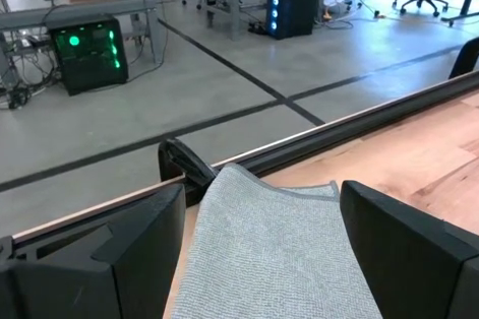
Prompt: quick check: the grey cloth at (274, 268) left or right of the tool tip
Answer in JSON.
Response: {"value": "right"}

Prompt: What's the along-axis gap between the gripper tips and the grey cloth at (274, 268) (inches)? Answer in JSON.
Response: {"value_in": 3.5}

